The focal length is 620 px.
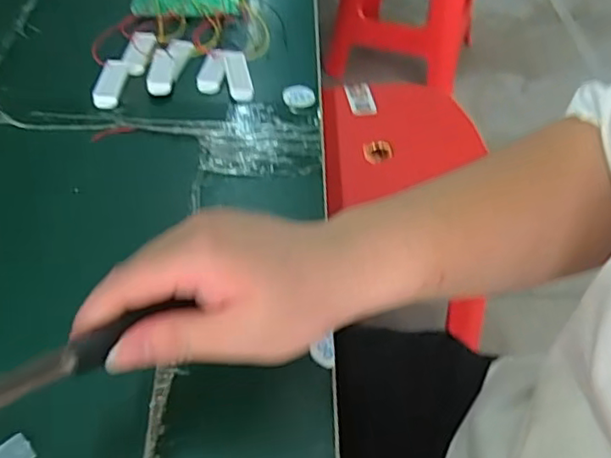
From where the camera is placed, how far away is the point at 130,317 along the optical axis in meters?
0.287

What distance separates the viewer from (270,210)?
1.543 feet

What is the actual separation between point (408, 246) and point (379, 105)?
0.678m

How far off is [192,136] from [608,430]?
0.359 metres

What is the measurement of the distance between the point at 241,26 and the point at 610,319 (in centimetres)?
48.2

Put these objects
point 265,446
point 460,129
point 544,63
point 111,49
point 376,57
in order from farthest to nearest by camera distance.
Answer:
point 544,63
point 376,57
point 460,129
point 111,49
point 265,446

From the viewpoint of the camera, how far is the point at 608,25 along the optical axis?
202.8 centimetres

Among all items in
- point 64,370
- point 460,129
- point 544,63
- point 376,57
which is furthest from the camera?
point 544,63

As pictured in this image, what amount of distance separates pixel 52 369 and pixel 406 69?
1.599 m

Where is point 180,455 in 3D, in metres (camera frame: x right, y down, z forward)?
(-0.066, 0.119, 0.329)

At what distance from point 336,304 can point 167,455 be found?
0.400ft

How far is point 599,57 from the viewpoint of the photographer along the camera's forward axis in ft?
6.342

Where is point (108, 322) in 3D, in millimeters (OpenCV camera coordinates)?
(-90, 43, 287)

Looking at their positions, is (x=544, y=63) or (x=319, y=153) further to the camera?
(x=544, y=63)

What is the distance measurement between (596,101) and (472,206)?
0.117 m

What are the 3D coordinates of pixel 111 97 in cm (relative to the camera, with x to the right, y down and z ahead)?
(-16.5, -11.2, 52.4)

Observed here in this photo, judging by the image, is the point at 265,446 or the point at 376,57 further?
the point at 376,57

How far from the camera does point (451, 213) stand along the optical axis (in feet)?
1.121

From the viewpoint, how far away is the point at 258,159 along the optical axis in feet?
1.592

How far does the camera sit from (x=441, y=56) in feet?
5.768

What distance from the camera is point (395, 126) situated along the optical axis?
960 mm

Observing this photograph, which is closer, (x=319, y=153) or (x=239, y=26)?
(x=319, y=153)

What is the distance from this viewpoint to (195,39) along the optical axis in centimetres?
57.3
